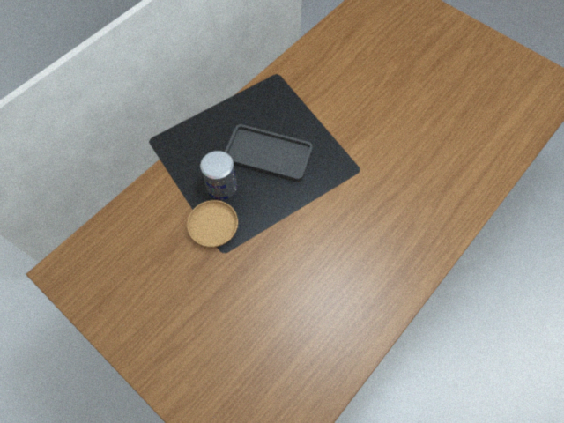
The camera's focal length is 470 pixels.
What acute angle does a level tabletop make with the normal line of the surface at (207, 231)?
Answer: 90°
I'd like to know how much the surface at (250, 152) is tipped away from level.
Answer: 0°
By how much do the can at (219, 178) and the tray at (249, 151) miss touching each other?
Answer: 3.1 cm
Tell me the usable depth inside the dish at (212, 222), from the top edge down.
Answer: 1.4 cm
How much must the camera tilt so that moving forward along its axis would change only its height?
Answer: 26°
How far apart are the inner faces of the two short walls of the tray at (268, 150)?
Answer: 19.5 cm
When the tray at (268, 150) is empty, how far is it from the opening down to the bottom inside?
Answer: 1.3 cm
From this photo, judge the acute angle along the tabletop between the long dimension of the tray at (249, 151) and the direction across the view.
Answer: 17°
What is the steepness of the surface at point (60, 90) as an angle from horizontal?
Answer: 90°
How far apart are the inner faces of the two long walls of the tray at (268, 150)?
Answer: 10.0 cm
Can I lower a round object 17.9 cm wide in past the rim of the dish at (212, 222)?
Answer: Nope
